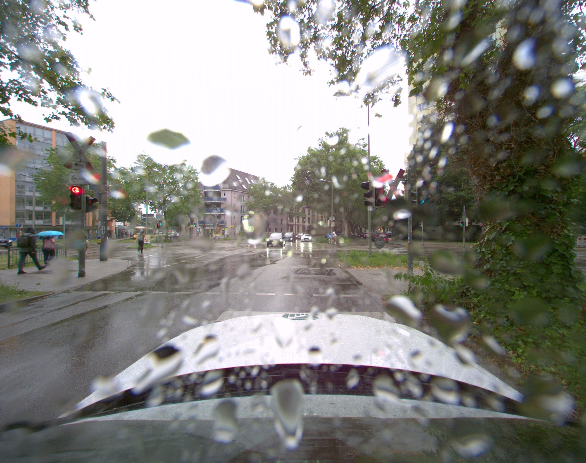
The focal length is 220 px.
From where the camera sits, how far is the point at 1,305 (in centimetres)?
445

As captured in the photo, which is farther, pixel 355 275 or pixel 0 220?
pixel 0 220

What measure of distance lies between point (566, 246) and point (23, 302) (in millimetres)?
36092

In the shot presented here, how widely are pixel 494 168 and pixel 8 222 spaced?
8182 centimetres

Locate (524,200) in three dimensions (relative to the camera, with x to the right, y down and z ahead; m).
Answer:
(24.93, -3.22, 24.00)

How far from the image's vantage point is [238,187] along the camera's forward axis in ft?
183

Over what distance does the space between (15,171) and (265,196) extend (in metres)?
47.5

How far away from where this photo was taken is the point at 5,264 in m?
10.9

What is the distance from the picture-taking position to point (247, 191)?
189 feet

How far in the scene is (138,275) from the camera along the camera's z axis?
53.0 ft

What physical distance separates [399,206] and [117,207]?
10212 mm

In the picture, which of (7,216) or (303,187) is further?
(7,216)

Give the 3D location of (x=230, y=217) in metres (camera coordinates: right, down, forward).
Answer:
(-16.22, -2.98, 53.47)

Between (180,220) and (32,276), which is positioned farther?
(180,220)

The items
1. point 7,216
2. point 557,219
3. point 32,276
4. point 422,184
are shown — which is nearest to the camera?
point 422,184

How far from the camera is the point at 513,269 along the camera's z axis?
906cm

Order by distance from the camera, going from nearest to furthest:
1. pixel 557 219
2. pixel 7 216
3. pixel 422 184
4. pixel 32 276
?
pixel 422 184 → pixel 32 276 → pixel 557 219 → pixel 7 216

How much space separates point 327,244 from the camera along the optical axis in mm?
27421

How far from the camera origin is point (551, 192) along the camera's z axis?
2263cm

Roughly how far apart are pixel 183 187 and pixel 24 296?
3558 centimetres

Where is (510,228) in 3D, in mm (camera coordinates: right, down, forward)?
(28237, -214, 29068)

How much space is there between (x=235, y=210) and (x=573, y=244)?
54.2 metres

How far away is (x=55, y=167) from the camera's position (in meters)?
7.25
